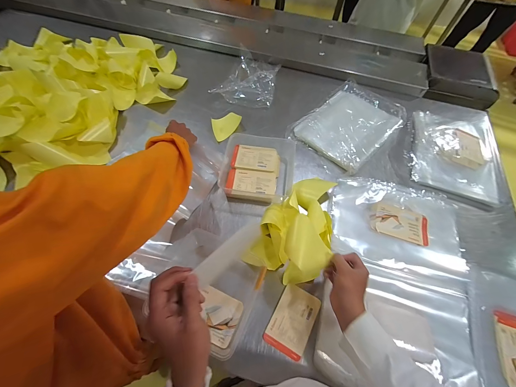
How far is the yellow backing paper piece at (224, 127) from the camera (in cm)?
73.7
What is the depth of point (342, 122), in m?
0.696
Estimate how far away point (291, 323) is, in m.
0.477
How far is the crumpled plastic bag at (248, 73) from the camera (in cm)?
83.5
